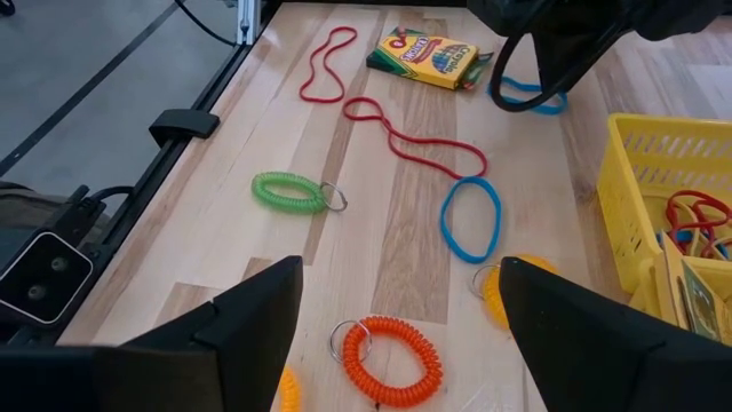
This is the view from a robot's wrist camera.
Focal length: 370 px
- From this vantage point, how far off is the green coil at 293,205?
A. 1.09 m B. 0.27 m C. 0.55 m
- B
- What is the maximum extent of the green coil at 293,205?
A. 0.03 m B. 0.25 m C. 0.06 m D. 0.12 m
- C
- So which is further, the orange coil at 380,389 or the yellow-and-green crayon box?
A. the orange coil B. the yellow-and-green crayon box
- B
